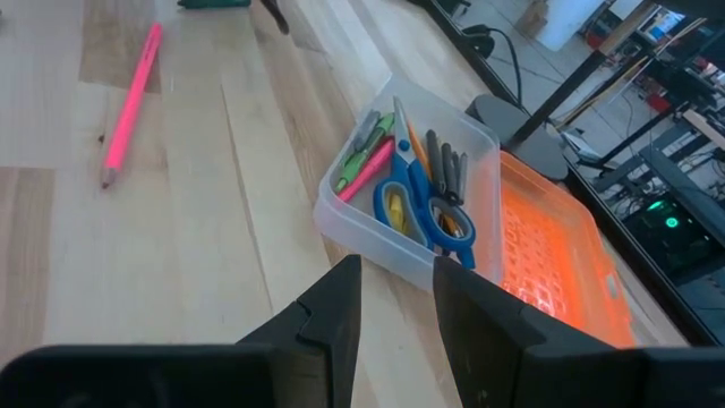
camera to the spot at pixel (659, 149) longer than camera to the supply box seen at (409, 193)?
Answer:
yes
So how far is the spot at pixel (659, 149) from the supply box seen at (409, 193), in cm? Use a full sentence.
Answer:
The vector from the spot at pixel (659, 149) to the supply box seen at (409, 193) has a length of 323.9 cm.
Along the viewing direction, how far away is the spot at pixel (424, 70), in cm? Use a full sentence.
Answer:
The range from the camera to the spot at pixel (424, 70) is 52.0 cm.
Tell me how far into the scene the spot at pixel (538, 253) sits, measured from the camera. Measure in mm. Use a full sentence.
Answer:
The spot at pixel (538, 253) appears at a camera distance of 355 mm.
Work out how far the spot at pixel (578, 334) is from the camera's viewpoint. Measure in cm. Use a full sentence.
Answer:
The spot at pixel (578, 334) sits 6.2 cm from the camera.
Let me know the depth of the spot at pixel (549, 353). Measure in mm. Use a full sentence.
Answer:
Measured from the camera, the spot at pixel (549, 353) is 55 mm away.
